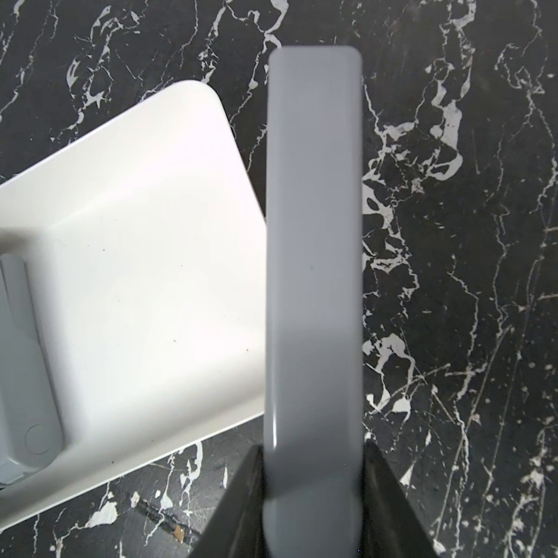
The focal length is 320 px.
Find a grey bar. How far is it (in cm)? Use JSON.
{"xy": [312, 421], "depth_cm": 7.6}
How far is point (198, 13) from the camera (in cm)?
26.0
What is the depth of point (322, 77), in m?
0.085
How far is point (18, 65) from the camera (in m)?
0.289
